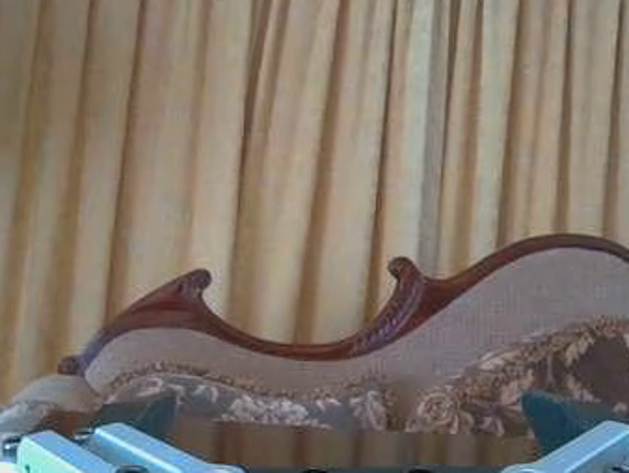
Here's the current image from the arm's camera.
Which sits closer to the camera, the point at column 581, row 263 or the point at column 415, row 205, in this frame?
The point at column 581, row 263.
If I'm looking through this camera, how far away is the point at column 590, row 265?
2.07 m.
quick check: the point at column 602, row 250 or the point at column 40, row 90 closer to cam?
The point at column 602, row 250.
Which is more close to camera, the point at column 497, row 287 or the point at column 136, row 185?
The point at column 497, row 287.
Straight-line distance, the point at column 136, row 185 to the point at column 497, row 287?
1.24 m.
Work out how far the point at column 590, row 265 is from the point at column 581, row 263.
0.03 m.
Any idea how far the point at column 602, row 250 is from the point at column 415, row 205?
0.66 m.
